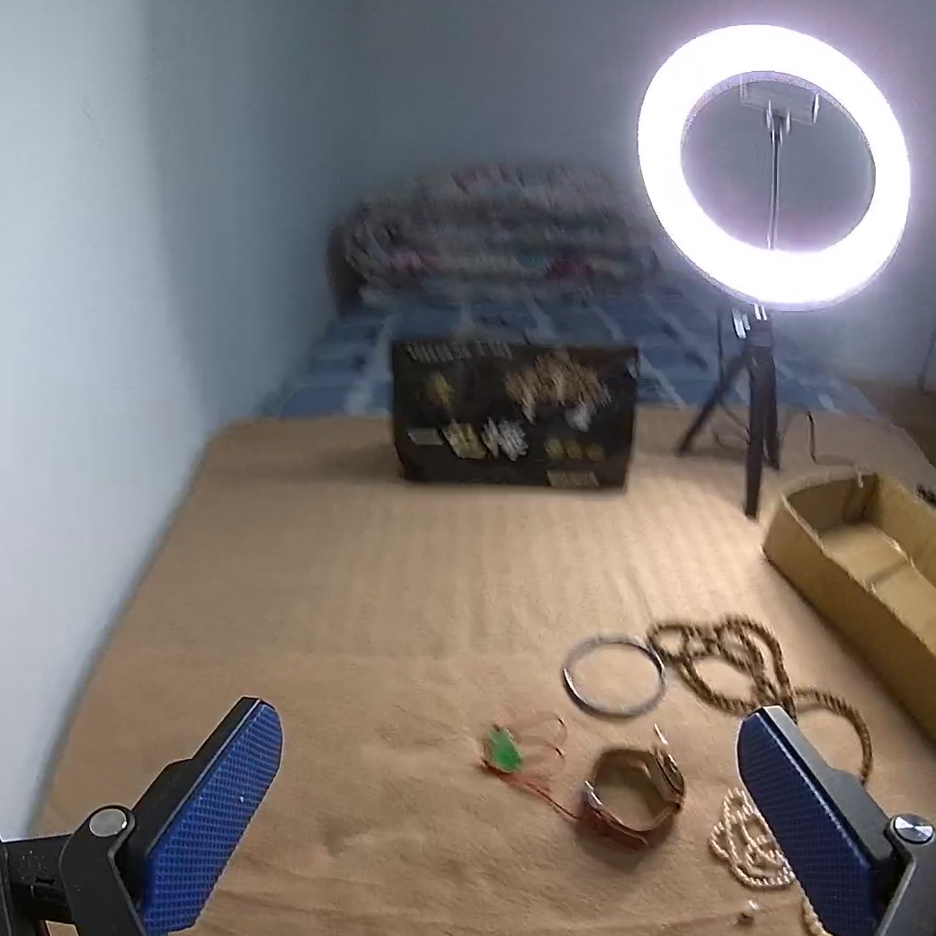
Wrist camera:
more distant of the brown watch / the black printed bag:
The black printed bag
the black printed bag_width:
13.8 cm
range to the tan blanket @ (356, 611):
41.3 cm
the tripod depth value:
36.0 cm
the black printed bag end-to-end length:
23.3 cm
